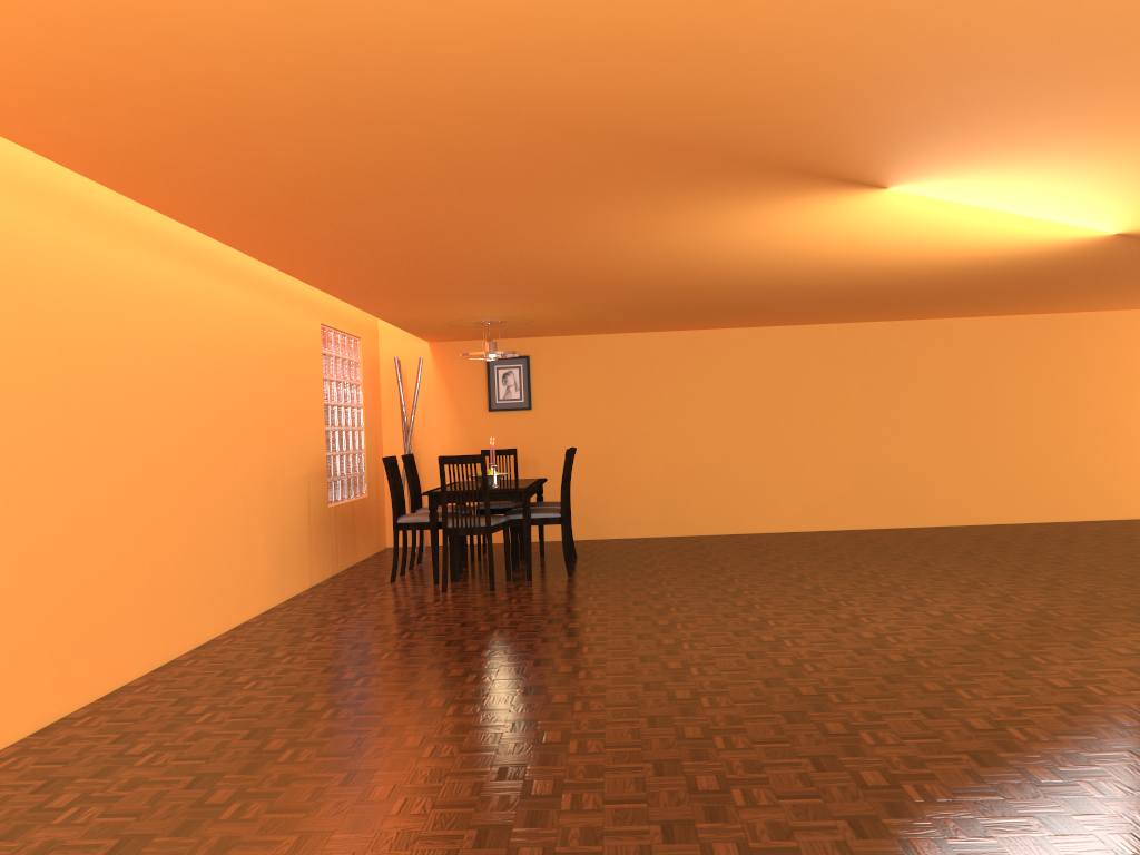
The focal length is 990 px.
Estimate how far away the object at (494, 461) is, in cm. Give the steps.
Opposite edges: (493, 436), (495, 486)
Actual span: about 32.1 cm
Span in pixels = sqrt((495 - 493)^2 + (486 - 436)^2) = 50 px
Distance from the camera = focal length * actual span / span in pixels = 990 * 32.1 / 50 = 635.6 cm
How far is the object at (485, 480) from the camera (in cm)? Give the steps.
Opposite edges: (463, 479), (516, 481)
Actual span: about 36.3 cm
Span in pixels = sqrt((516 - 463)^2 + (481 - 479)^2) = 53 px
Distance from the camera = focal length * actual span / span in pixels = 990 * 36.3 / 53 = 678.1 cm
